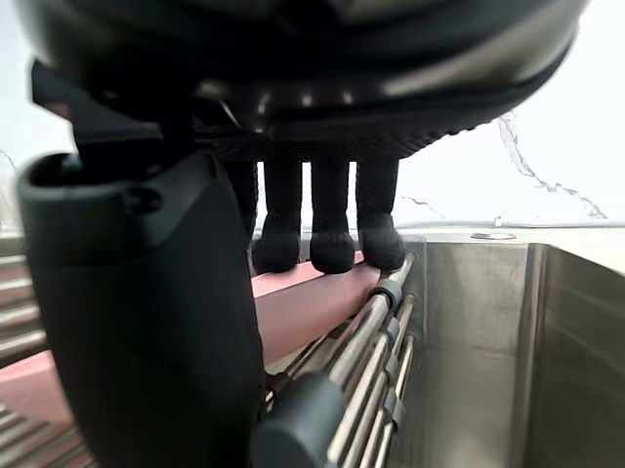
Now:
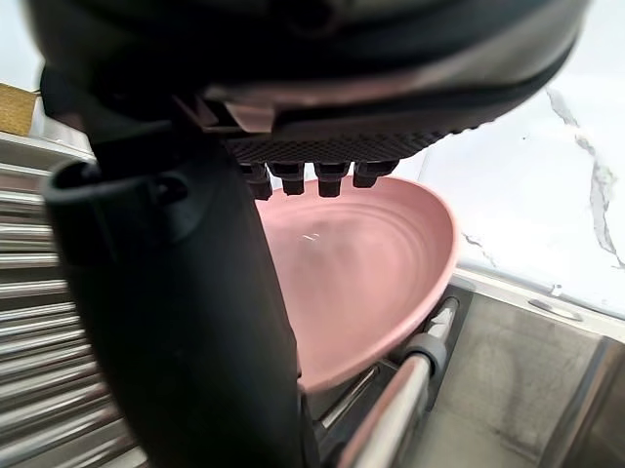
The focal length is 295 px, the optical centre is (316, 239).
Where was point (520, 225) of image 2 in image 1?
[454, 176]
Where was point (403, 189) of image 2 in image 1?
hidden
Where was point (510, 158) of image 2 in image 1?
hidden
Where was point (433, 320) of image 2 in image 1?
[394, 270]
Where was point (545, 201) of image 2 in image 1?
[466, 150]
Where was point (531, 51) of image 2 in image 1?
on the gripper
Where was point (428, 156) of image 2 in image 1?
hidden
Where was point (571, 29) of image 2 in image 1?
on the gripper
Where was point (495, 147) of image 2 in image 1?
hidden
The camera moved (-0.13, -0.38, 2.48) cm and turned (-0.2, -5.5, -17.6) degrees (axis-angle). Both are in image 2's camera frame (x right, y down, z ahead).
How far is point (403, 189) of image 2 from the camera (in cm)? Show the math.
In image 1: hidden, so can't triangulate
Depth by eye ~ 18.8 cm
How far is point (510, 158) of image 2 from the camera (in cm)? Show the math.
In image 1: hidden, so can't triangulate
Depth by eye ~ 29.7 cm
